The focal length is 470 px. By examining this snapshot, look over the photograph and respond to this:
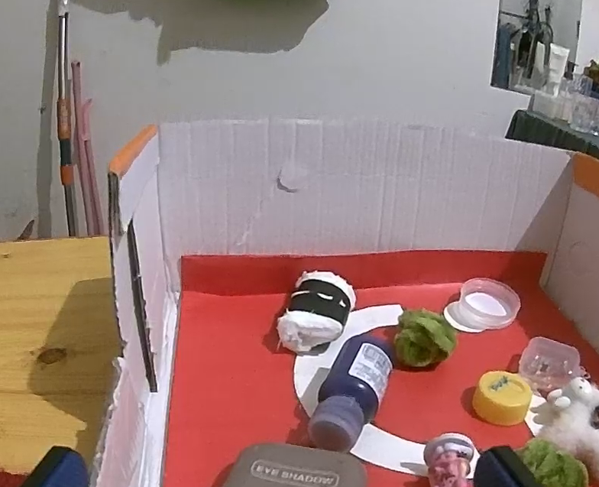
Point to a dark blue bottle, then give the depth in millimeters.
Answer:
[351, 389], 184 millimeters

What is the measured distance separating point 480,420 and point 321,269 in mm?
134

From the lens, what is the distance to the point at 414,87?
47.41 inches

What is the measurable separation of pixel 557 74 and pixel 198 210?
1.278 m

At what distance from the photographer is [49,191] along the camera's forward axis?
1186 millimetres

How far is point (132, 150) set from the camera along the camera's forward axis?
0.609ft

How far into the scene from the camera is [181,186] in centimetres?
26.2

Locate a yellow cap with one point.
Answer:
(502,394)

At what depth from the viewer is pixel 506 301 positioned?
290 mm

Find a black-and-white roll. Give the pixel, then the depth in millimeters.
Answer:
(318, 308), 244 millimeters

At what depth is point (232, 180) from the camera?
26.8cm

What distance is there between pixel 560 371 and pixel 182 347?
20.7 centimetres

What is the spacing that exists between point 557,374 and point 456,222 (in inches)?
4.68

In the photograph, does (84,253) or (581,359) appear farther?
(84,253)

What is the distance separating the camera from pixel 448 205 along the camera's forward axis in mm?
293

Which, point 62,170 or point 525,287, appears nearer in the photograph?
point 525,287

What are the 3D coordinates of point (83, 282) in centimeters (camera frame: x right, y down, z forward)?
(-15.5, 2.4, 31.2)

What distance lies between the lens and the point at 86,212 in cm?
119.5

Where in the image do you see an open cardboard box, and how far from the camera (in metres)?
(355, 185), 0.282 metres

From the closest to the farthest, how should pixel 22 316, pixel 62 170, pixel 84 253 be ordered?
1. pixel 22 316
2. pixel 84 253
3. pixel 62 170

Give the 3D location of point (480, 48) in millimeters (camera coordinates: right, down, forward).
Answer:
(500, -558, 1166)
